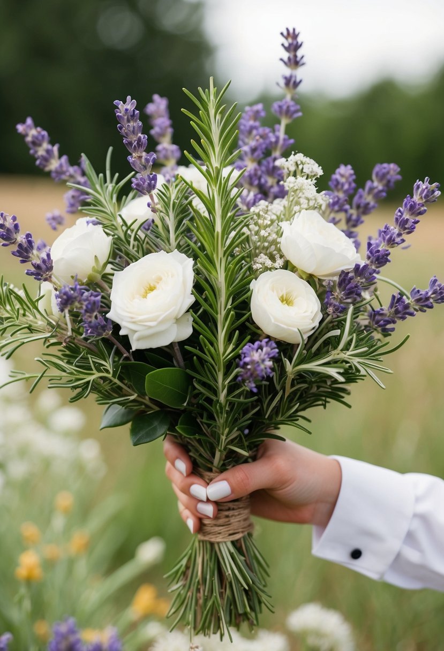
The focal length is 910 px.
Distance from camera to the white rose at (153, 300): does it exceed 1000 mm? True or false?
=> false
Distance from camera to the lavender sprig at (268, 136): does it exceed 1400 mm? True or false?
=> false
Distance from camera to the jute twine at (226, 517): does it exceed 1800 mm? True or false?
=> false
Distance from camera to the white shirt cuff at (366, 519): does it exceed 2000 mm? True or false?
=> false
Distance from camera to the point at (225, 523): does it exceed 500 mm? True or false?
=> true
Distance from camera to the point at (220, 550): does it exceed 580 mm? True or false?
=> true
